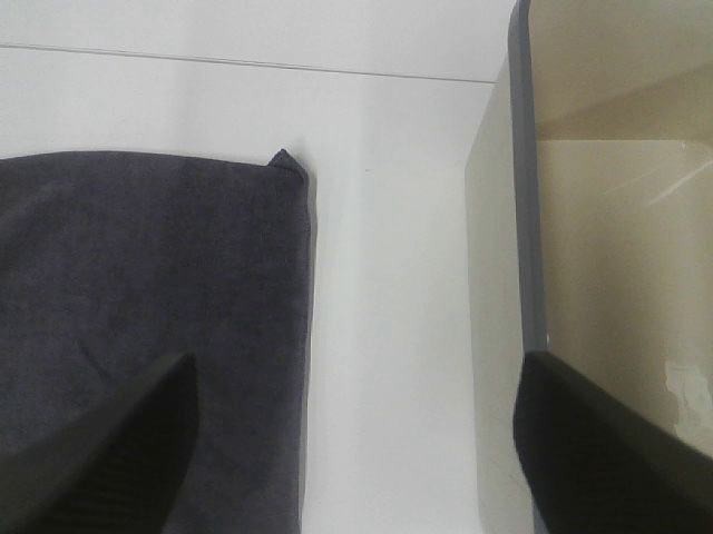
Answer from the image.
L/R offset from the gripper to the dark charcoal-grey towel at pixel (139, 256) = Left 0.148 m.
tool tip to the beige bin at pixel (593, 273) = 0.314 m.
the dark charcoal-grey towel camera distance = 0.396 m.
